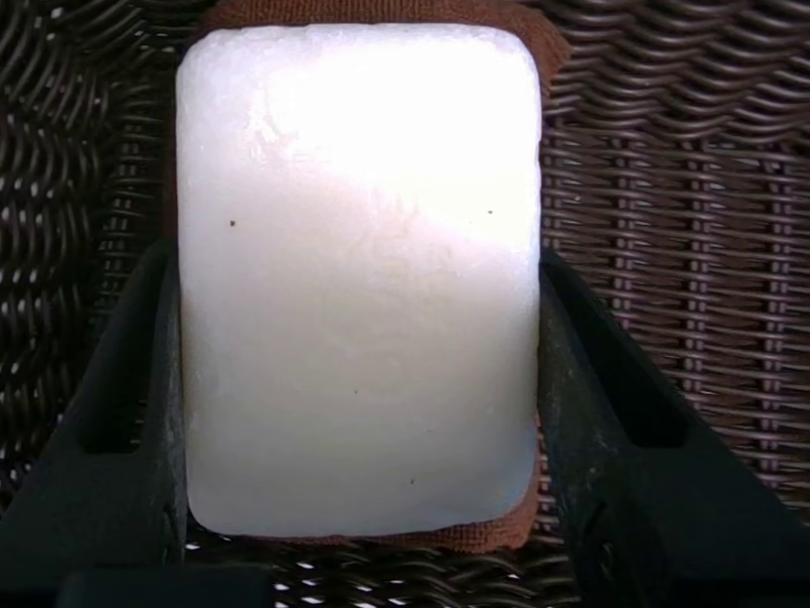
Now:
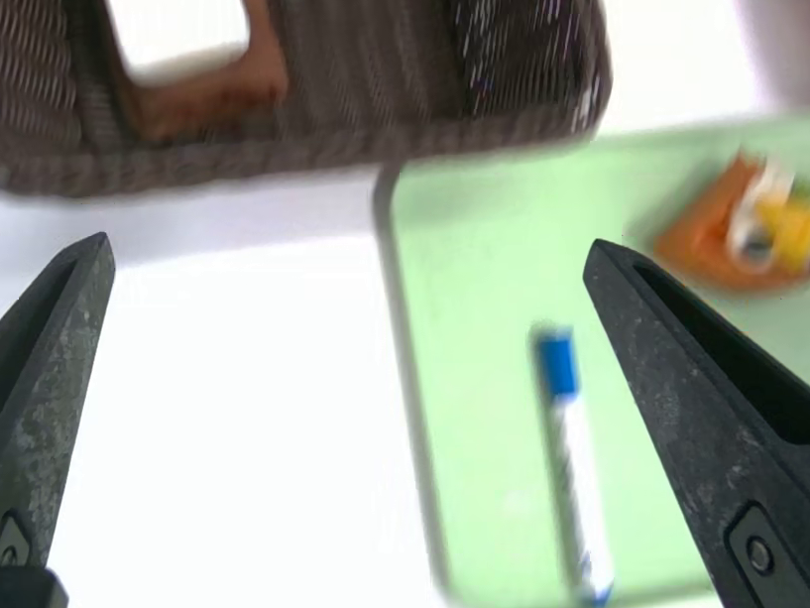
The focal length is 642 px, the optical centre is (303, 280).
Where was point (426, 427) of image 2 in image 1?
out of view
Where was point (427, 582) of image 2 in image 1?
out of view
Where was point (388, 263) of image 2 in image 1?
out of view
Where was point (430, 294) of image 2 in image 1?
out of view
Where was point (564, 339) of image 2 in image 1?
out of view
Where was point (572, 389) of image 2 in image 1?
out of view
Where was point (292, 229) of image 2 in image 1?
out of view
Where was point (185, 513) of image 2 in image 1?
out of view
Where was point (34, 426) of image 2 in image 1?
on the gripper
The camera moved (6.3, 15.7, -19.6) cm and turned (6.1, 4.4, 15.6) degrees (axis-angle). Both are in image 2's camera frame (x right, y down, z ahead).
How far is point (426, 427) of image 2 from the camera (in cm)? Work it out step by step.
In image 1: out of view, so can't triangulate
Depth by eye: about 35.9 cm
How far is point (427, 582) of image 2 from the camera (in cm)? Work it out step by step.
In image 1: out of view, so can't triangulate
Depth by eye: about 34.5 cm
